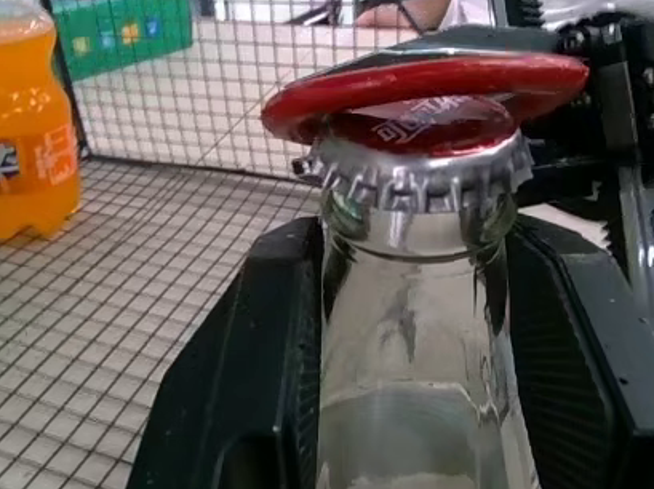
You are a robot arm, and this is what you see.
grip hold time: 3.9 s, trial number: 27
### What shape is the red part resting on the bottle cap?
A rounded ring

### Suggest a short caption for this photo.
Opening a capped glass bottle

### How far does the camera sit from the point at (189, 176), in cm?
43.6

### i need the depth for the red bottle opener at (424, 90)
I need it in cm.
6.5

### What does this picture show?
A clear glass bottle sits between two black gripper jaws with a red opener resting on its metal cap, while a bottle of orange drink stands off to the left on a surface with a grid pattern.

### How far from the camera would you say the point at (203, 218) is, in cm?
39.1

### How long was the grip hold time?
3.9 s

